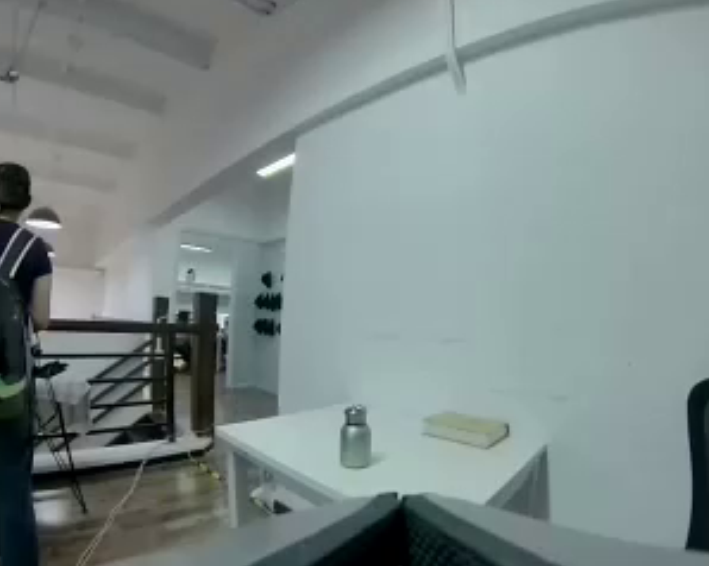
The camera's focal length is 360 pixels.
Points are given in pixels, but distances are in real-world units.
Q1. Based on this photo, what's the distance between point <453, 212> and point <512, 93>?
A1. 19 inches.

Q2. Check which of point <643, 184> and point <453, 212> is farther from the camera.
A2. Point <453, 212>.

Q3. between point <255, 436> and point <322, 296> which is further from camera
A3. Point <322, 296>.

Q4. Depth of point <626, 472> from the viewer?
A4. 29 inches.

